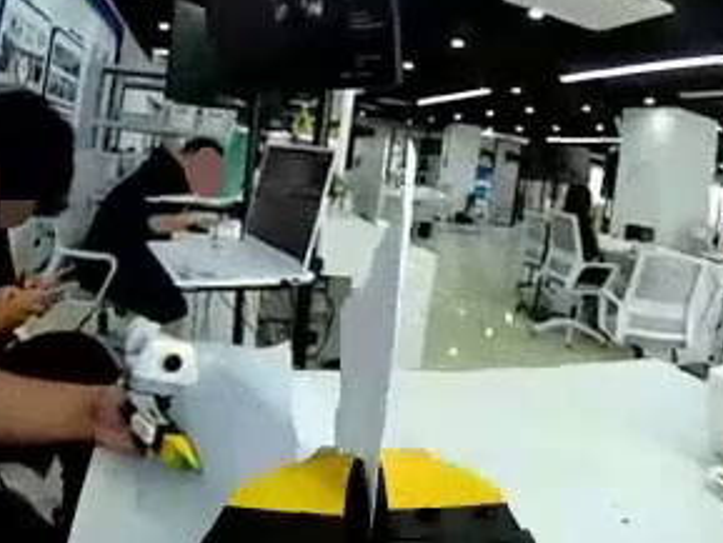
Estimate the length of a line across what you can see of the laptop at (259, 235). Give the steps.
True size ≈ 32.7 cm
Endpoints: (195, 289), (332, 175)
Size in the image = sqrt((332 - 195)^2 + (289 - 175)^2) = 178 px
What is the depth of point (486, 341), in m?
3.775
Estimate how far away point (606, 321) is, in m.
2.922
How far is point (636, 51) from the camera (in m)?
4.551
